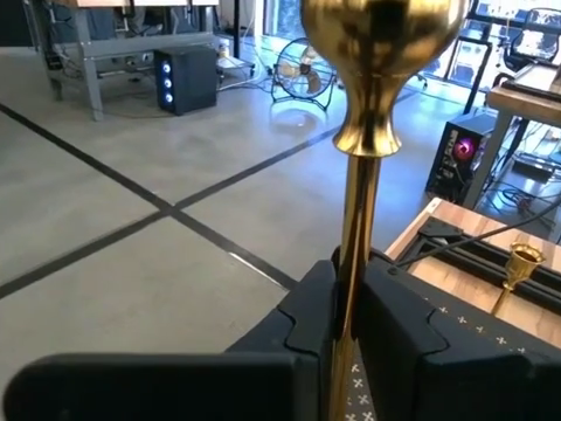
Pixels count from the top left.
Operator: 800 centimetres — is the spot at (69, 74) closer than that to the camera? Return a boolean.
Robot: True
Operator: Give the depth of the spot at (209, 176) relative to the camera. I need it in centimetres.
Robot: Close to 247 centimetres.
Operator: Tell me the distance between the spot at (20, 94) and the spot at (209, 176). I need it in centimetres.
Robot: About 207 centimetres apart.
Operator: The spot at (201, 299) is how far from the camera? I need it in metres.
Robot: Looks like 1.58 metres.
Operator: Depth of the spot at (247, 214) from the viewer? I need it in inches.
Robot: About 84 inches from the camera.
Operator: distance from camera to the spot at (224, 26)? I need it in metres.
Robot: 4.72 metres, roughly.
